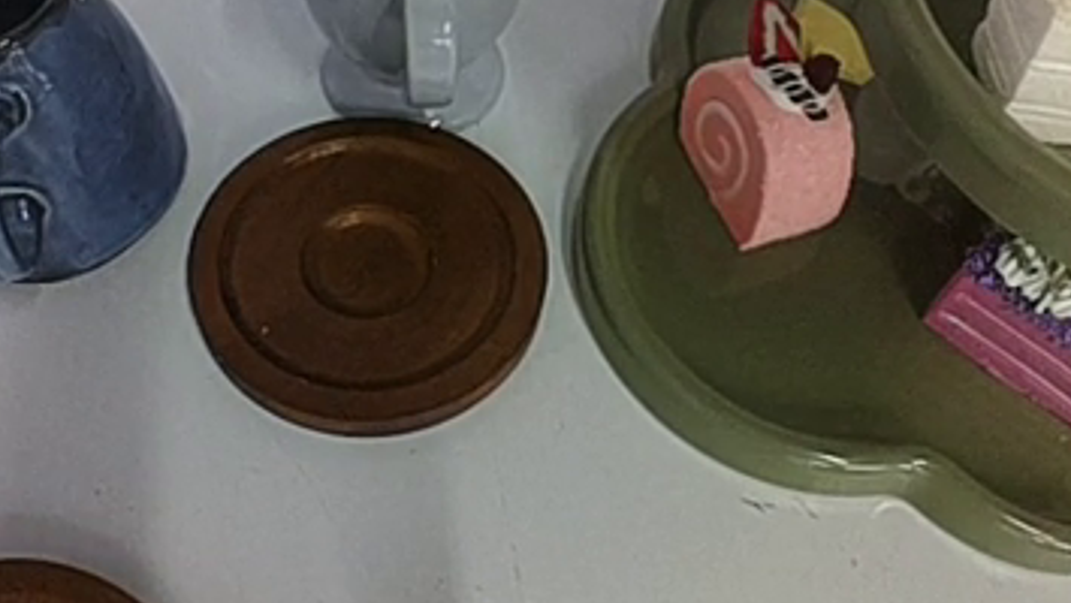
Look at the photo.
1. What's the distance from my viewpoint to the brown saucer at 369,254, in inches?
approximately 12.3 in
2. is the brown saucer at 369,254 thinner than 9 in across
yes
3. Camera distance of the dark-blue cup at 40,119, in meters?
approximately 0.262 m
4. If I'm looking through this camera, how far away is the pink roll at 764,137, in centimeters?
approximately 30.8 cm
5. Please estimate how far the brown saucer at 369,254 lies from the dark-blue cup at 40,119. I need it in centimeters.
approximately 10.7 cm
